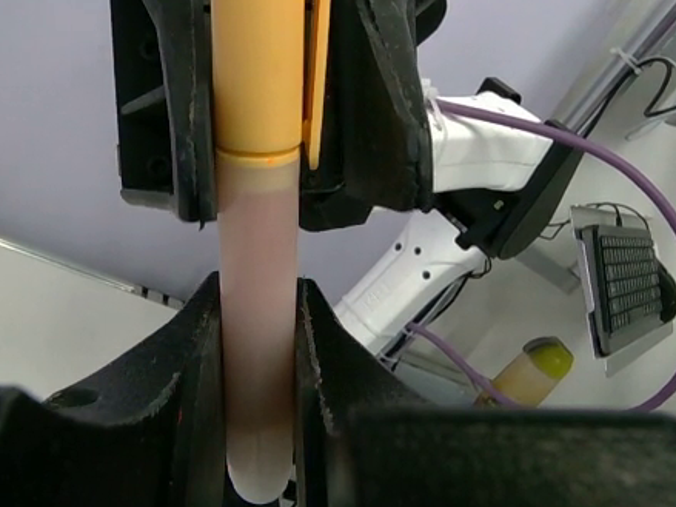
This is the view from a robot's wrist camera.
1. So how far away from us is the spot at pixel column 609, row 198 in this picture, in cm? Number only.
95.6
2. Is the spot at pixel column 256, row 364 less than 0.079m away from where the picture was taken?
Nope.
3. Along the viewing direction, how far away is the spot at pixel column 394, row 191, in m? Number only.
0.109
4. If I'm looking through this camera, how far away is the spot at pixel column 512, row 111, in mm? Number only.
447
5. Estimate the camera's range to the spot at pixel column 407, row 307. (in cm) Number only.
52.3
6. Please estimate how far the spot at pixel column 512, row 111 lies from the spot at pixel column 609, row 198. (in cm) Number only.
58.5
